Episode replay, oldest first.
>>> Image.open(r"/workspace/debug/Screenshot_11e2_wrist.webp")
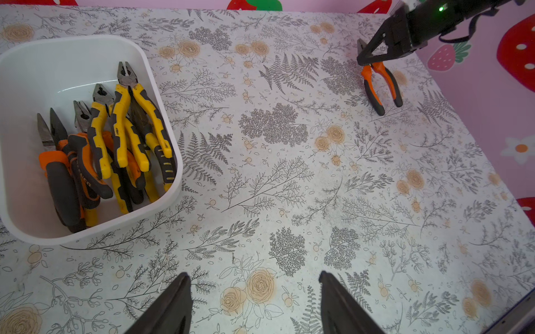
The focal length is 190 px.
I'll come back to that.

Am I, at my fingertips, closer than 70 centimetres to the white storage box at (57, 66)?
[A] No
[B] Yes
B
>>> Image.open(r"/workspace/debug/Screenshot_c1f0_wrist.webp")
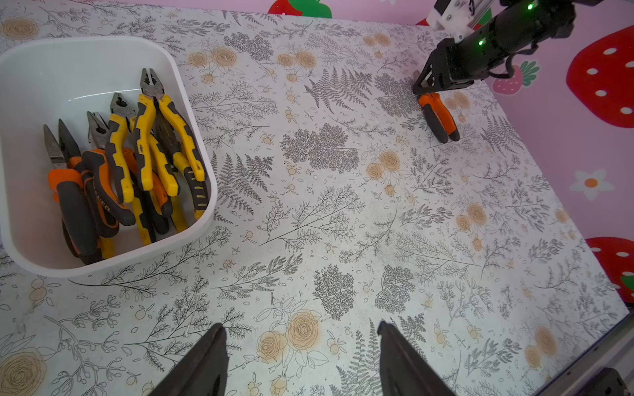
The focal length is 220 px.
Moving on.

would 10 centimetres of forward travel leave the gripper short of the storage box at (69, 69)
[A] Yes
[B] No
A
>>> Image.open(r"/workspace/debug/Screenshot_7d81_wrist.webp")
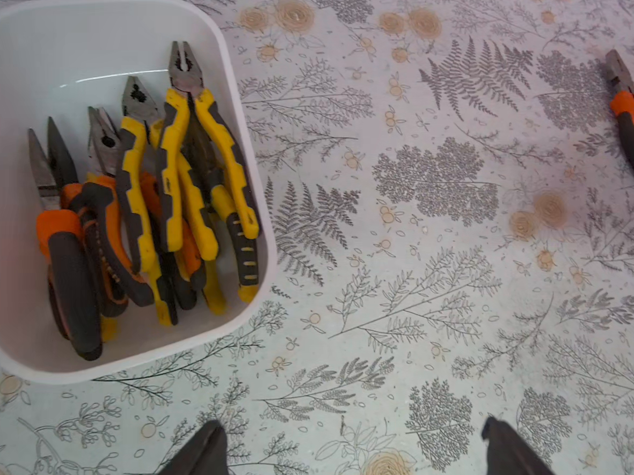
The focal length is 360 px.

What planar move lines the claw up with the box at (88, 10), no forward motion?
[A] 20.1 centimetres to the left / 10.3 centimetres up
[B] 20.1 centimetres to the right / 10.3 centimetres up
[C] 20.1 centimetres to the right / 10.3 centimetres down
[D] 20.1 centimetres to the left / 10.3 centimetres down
A
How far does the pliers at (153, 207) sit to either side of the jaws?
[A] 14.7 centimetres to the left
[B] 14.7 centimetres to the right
A
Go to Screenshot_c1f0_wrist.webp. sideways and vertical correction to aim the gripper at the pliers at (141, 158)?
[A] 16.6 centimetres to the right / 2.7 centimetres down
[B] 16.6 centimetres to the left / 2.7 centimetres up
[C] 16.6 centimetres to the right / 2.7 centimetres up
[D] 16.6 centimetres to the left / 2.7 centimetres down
B
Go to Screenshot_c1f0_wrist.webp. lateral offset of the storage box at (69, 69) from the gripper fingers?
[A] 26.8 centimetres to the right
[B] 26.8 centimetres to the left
B
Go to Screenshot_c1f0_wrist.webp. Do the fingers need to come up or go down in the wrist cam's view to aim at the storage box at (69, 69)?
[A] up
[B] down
A
